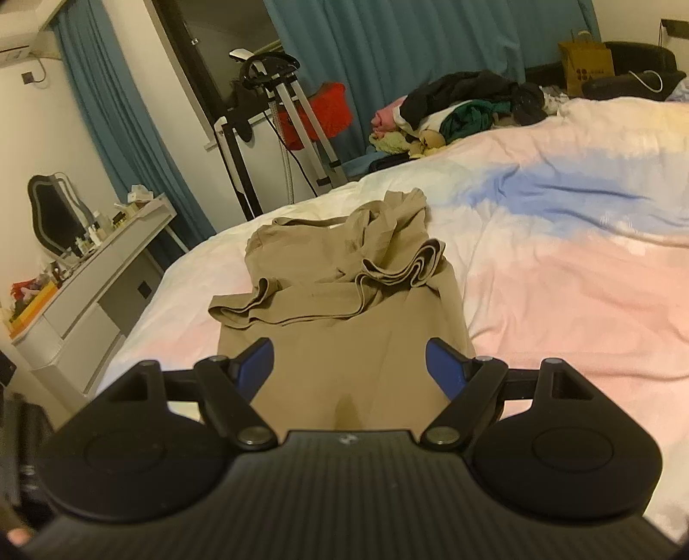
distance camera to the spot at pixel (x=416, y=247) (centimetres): 35.3
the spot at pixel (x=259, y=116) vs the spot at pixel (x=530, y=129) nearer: spot at pixel (x=530, y=129)
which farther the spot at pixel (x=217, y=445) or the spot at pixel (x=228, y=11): spot at pixel (x=228, y=11)
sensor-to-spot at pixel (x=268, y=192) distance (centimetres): 181.9
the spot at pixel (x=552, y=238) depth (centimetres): 30.1
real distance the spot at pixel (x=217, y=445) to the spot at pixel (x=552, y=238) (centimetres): 35.9
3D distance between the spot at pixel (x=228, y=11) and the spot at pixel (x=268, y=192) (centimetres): 118.0
